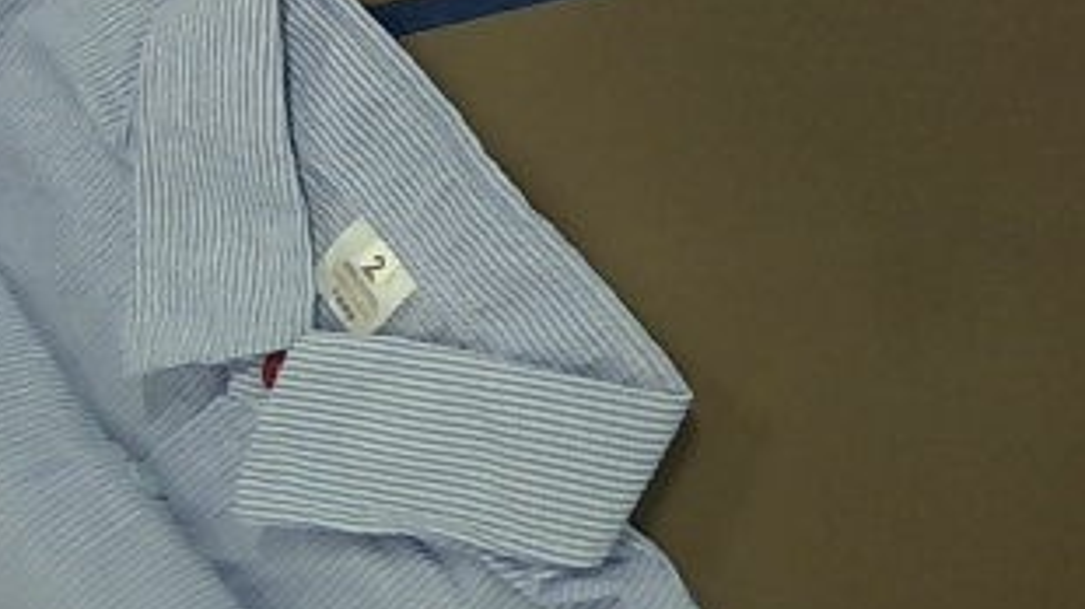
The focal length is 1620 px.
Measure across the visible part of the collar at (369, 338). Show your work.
Physical span ≈ 17.7 cm
Opposite edges: (140, 73), (568, 568)
Span in pixels = √((568 − 140)² + (568 − 73)²) = 654 px
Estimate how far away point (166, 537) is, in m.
0.424
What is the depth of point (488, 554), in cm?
40.0
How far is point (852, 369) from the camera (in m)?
0.366
